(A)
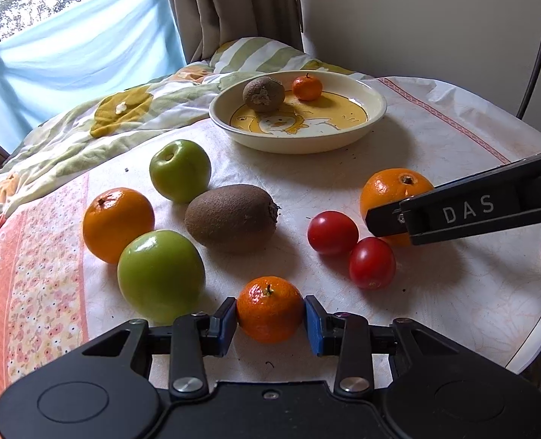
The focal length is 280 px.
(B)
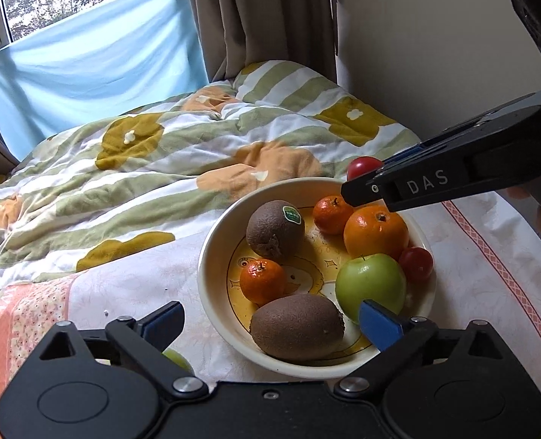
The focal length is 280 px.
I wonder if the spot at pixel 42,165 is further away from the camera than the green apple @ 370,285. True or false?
True
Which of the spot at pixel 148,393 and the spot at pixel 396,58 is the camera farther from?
The spot at pixel 396,58
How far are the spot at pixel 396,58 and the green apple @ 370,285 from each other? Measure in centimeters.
Approx. 100.4 cm
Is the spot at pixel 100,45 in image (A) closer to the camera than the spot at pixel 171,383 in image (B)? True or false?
False
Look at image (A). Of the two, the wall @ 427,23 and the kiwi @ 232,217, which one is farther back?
The wall
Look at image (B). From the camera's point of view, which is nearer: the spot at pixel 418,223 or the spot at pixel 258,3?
The spot at pixel 418,223
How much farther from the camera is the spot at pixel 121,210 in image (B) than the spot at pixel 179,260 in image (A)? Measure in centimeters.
45.8 cm
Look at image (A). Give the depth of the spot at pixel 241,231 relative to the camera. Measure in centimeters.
Approx. 18.1 cm
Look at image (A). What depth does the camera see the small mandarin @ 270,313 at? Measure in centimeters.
Approx. 12.5 cm
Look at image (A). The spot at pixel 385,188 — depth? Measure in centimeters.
Approx. 17.1 cm
